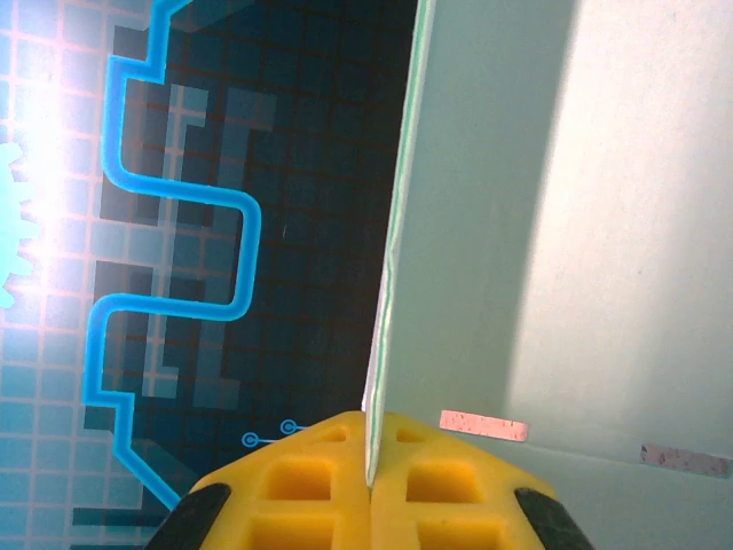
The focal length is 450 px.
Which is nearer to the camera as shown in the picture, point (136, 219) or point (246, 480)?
point (246, 480)

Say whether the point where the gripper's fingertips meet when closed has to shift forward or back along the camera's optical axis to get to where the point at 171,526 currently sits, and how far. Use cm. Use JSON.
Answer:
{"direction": "back", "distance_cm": 3.9}

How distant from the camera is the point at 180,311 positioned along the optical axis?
0.448m

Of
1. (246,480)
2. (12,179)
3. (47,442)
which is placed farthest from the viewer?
(47,442)

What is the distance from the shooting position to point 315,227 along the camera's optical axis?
1.494 feet

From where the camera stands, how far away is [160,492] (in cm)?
47.6

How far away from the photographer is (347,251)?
464 mm

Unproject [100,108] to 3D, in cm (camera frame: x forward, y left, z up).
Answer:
(40.7, 24.6, 15.3)

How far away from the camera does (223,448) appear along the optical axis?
1.572 ft

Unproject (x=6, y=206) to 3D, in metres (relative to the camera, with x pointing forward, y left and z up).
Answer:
(0.408, 0.333, 0.063)

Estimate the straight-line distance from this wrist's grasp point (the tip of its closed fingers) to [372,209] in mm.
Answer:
381

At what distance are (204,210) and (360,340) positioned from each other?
208 mm

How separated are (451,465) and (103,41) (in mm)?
478

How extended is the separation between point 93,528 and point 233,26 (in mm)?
533

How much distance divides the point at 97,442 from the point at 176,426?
8.0 centimetres

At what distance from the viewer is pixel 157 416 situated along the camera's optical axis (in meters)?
0.462

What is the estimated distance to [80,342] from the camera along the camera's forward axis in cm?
43.8

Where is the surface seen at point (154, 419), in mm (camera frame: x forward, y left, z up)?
(462, 222, -152)

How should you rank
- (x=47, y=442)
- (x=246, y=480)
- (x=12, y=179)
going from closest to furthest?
1. (x=246, y=480)
2. (x=12, y=179)
3. (x=47, y=442)

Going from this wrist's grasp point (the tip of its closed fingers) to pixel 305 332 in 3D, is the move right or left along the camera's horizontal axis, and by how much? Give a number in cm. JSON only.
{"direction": "left", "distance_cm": 6.6}

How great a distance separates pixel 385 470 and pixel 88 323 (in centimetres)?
46.0

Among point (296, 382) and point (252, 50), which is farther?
point (296, 382)

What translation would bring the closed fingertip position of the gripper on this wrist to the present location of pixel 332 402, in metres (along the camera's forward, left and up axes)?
(0.396, 0.038, -0.107)

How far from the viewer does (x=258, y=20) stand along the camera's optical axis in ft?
1.363

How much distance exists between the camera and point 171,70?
41.1cm

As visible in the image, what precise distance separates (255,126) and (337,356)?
249 mm
